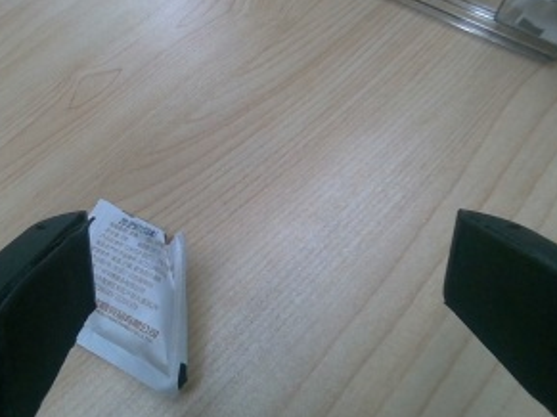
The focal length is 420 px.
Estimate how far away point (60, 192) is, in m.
0.171
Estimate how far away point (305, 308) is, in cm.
13.8
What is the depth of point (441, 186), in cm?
15.3
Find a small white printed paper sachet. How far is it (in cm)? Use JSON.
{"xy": [134, 329], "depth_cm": 13.3}
